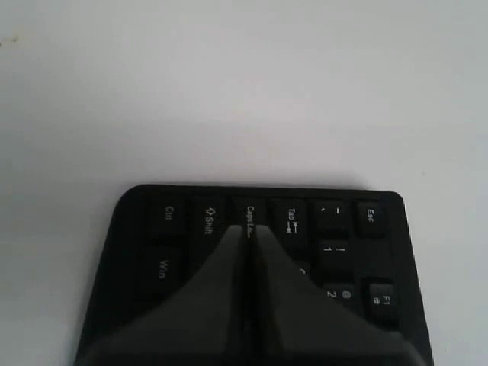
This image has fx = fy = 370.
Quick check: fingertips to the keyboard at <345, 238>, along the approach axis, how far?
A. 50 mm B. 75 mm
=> A.
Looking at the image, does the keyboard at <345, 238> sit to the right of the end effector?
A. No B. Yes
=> B.
